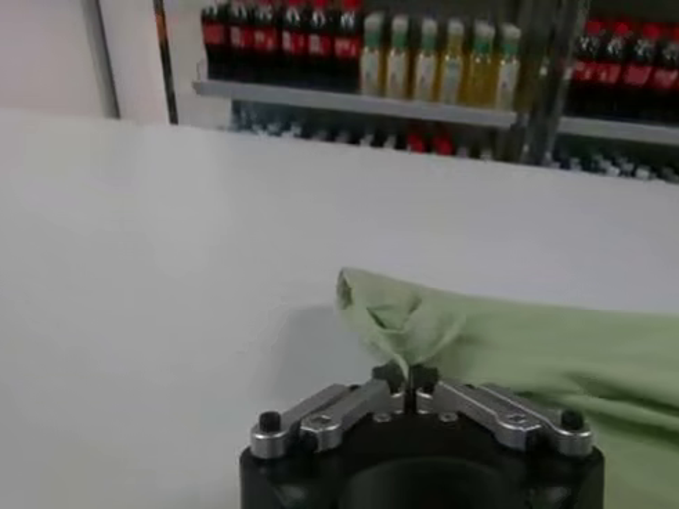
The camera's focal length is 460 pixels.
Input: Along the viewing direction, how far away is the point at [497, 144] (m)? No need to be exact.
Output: 1.36m
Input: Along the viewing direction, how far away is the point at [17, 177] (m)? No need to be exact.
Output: 0.46m
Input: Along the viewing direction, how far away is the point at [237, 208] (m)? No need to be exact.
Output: 0.42m
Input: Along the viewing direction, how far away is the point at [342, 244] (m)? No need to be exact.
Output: 0.38m
